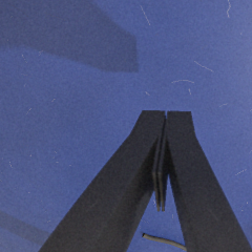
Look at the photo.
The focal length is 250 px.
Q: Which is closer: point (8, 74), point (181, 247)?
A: Point (8, 74)
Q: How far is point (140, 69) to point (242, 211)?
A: 0.171 m
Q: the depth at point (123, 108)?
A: 0.176 m
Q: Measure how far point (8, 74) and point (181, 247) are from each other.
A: 0.261 m
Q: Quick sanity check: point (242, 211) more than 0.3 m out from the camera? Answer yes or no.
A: No
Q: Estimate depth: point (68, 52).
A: 0.160 m
